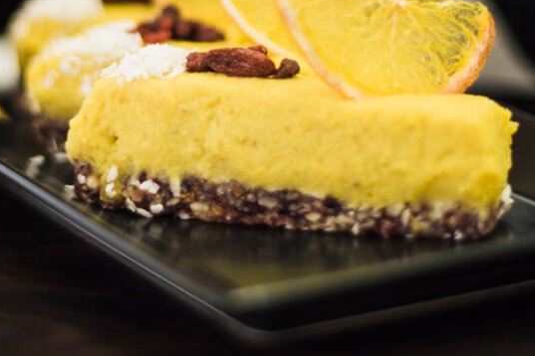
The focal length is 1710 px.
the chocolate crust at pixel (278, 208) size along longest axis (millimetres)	101
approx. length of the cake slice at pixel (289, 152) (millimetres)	103
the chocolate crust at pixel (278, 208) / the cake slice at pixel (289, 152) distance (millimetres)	14
